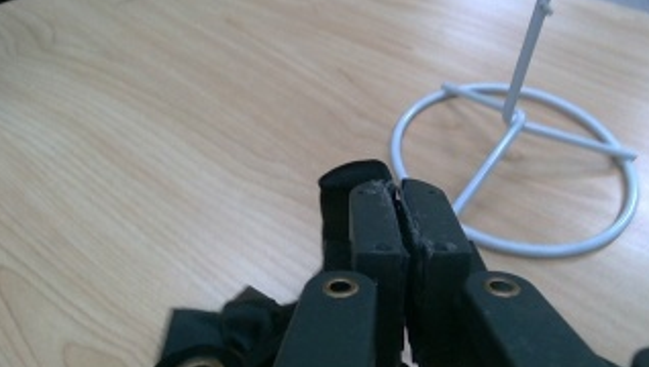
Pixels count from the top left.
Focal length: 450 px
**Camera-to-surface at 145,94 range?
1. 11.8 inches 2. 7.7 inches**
1.

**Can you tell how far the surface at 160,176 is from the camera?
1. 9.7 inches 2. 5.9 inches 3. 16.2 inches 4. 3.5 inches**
1.

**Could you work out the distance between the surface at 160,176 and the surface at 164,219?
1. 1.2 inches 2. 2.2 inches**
1.

